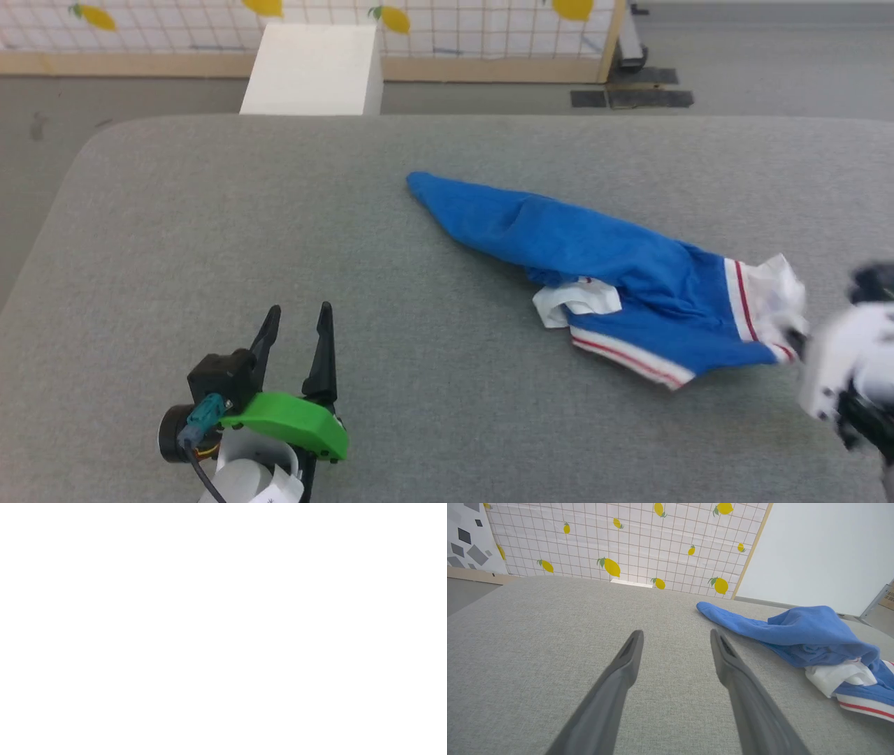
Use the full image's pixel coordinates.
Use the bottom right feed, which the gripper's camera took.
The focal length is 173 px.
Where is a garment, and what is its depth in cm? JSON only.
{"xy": [796, 632], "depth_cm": 22.8}
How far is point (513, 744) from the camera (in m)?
0.14
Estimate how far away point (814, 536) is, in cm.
80.4
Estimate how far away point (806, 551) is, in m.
0.85
